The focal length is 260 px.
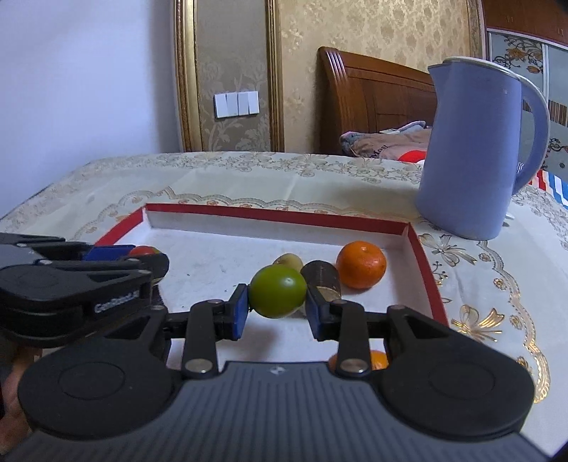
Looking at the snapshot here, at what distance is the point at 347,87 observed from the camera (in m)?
1.07

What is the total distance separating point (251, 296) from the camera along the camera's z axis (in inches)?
5.36

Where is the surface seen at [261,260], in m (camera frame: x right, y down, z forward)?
(-0.015, 0.036, 0.266)

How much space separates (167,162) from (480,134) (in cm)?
62.5

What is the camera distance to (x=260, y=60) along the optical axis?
35.11 inches

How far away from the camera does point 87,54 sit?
60.9 cm

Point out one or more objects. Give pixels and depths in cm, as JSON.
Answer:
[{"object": "green fruit", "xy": [277, 291], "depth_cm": 13.1}]

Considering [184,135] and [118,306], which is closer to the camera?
[118,306]

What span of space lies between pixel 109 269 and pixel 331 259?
203 mm

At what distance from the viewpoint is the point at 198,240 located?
0.984ft

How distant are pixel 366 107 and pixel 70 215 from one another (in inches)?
49.43

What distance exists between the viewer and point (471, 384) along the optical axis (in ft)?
0.13

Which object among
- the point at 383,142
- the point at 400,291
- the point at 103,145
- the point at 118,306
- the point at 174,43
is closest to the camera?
the point at 118,306

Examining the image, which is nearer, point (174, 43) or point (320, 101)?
point (174, 43)

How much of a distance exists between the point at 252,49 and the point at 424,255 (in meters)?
0.98

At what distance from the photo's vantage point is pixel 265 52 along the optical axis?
884 mm

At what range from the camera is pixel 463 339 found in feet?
0.18

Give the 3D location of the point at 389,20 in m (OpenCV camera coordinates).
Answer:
(0.677, -1.225, 1.127)
